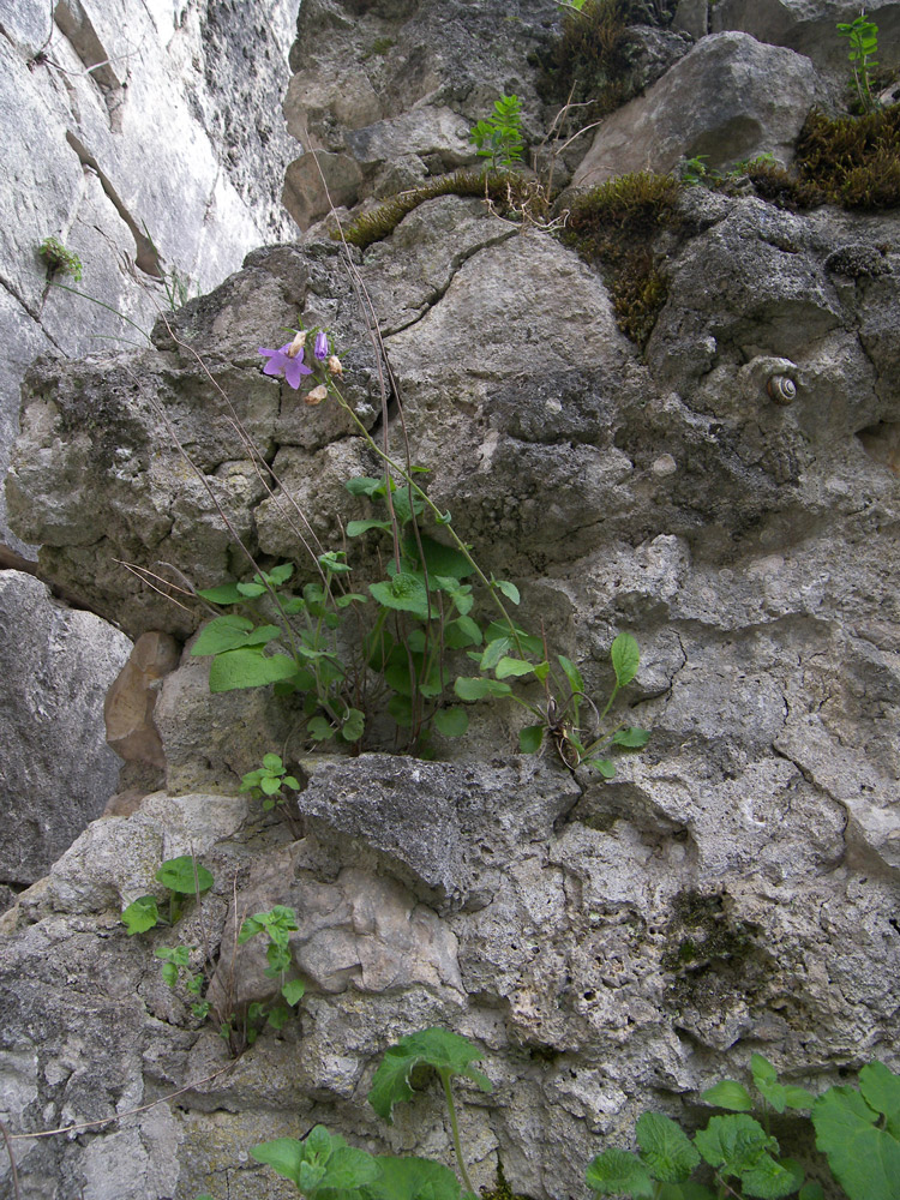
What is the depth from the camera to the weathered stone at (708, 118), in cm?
62.7
